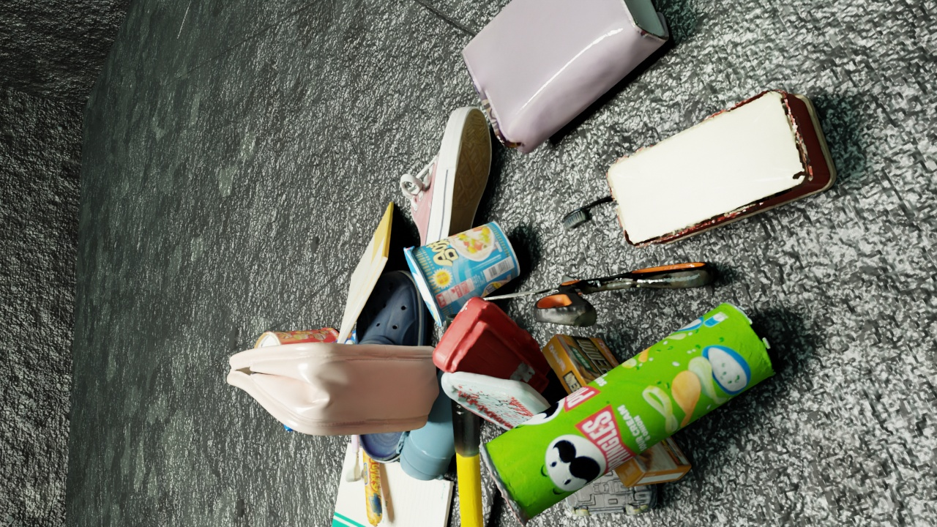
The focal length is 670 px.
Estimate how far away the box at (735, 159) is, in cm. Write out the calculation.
Edges: (615, 208), (824, 134)
Physical size parallel to the image plane ≈ 18.8 cm
Size in the image = √((824 − 615)² + (208 − 134)²) = 222 px
Distance from the camera = focal length × physical size ÷ size in the image = 670 × 18.8 ÷ 222 = 56.7 cm
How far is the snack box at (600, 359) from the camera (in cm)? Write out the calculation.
Edges: (559, 333), (662, 483)
Physical size parallel to the image plane ≈ 16.8 cm
Size in the image = √((662 − 559)² + (483 − 333)²) = 182 px
Distance from the camera = focal length × physical size ÷ size in the image = 670 × 16.8 ÷ 182 = 61.8 cm
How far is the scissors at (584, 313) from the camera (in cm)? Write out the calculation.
Edges: (483, 299), (711, 265)
Physical size parallel to the image plane ≈ 21.1 cm
Size in the image = √((711 − 483)² + (299 − 265)²) = 231 px
Distance from the camera = focal length × physical size ÷ size in the image = 670 × 21.1 ÷ 231 = 61.2 cm
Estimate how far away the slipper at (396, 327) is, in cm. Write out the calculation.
Edges: (392, 271), (392, 460)
Physical size parallel to the image plane ≈ 24.8 cm
Size in the image = 460 − 271 = 189 px
Distance from the camera = focal length × physical size ÷ size in the image = 670 × 24.8 ÷ 189 = 87.9 cm
